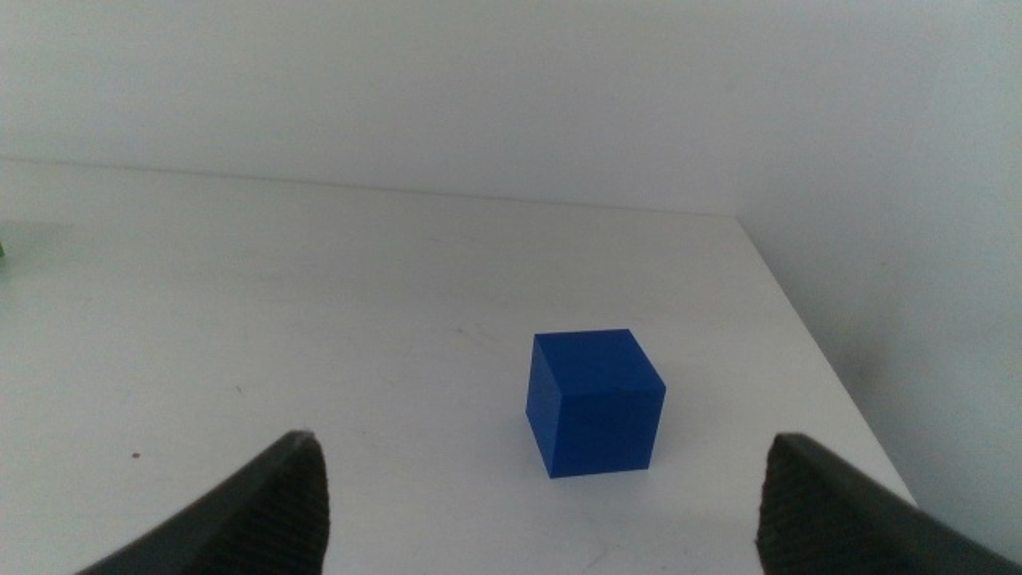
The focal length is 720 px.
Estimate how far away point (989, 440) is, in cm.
49.0
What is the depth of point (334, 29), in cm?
58.2
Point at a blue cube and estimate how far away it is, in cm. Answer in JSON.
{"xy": [594, 401], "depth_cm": 32.6}
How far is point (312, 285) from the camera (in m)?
0.478
